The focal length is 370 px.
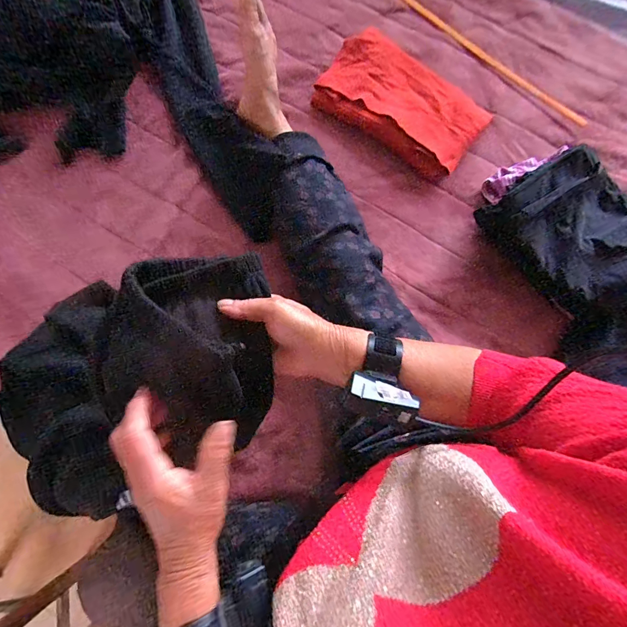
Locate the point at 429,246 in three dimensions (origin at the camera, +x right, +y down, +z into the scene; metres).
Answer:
(0.213, -0.123, 0.672)

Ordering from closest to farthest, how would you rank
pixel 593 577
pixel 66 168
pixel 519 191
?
pixel 593 577 → pixel 519 191 → pixel 66 168

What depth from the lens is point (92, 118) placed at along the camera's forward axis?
0.683 m

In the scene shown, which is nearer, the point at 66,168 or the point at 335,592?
the point at 335,592

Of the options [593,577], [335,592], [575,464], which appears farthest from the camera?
[335,592]

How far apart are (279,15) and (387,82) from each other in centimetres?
29.0

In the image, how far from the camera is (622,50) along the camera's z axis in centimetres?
76.2

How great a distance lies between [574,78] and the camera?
76.9 centimetres

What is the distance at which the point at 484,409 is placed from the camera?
33.5 centimetres

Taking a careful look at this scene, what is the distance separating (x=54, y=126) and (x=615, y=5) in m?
1.171

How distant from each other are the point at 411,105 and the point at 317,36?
0.269m

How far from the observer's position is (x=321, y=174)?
61.9 cm

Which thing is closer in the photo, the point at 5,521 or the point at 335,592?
the point at 335,592

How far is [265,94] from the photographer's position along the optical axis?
64.4 centimetres

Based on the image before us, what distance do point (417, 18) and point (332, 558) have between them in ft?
3.220

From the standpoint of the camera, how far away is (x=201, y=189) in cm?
67.3

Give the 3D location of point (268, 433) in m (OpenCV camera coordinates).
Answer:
(-0.069, 0.186, 0.570)

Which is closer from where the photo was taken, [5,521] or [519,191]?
[519,191]

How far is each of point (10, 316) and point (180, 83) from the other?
522 mm

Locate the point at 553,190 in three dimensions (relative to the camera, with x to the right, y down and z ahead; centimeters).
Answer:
(38.7, -19.8, 59.4)

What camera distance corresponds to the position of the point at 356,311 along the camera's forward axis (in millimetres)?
523

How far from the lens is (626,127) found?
747mm

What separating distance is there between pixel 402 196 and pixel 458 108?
20.1 centimetres
